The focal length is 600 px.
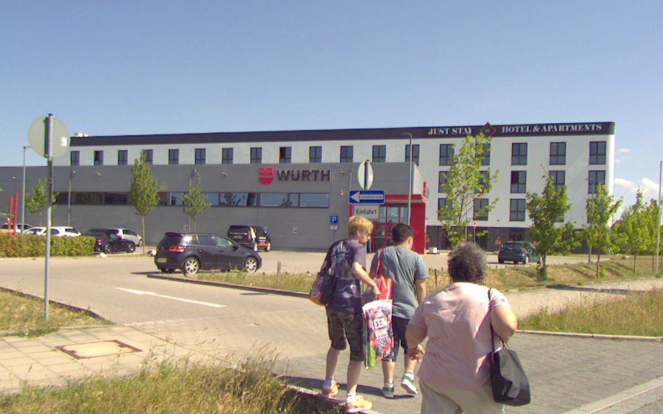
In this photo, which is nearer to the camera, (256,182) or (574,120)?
(256,182)

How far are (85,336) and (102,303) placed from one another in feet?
11.4

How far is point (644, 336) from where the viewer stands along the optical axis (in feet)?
31.4

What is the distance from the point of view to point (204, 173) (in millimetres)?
48863

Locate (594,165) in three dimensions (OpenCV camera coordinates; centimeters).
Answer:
(2900, -433, 7080)

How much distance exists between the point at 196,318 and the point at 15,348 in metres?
2.99

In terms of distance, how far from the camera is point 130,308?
33.2 feet

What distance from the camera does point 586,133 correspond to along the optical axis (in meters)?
71.2

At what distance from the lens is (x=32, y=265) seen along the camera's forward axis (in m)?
22.6

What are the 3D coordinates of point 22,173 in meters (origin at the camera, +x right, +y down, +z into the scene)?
(-28.60, -3.01, 52.84)

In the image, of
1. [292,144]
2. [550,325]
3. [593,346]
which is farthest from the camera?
[292,144]

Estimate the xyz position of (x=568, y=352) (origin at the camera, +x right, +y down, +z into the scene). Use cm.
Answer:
(310, 186, 819)

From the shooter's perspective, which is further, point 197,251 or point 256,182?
point 256,182

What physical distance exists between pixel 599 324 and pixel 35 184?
4823 centimetres

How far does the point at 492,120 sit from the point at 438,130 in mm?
6217

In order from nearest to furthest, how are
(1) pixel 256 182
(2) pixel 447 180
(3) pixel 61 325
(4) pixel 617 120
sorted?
(3) pixel 61 325, (2) pixel 447 180, (1) pixel 256 182, (4) pixel 617 120

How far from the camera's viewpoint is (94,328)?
26.1ft

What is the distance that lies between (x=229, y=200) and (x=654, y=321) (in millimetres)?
40382

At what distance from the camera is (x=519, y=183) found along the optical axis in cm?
7228

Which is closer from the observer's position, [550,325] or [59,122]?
[59,122]

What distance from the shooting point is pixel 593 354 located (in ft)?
26.5

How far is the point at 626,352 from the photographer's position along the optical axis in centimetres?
830

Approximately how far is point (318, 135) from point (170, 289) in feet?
212
